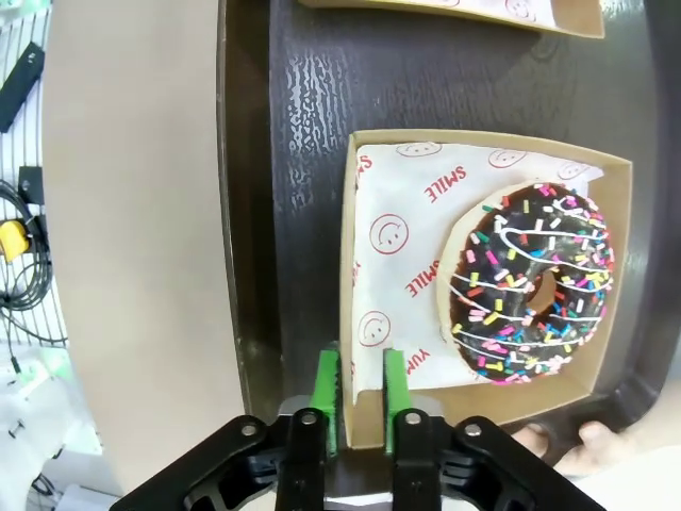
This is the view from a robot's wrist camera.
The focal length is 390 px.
Say which is nearer to the lens: pixel (222, 307) or pixel (250, 455).
[A] pixel (250, 455)
[B] pixel (222, 307)
[A]
What is the depth value of pixel (57, 317)?
[A] 527 millimeters
[B] 1978 millimeters
[C] 1021 millimeters
[A]
Quick one: depth of pixel (14, 196)?
[A] 648 millimeters
[B] 441 millimeters
[C] 953 millimeters
[B]
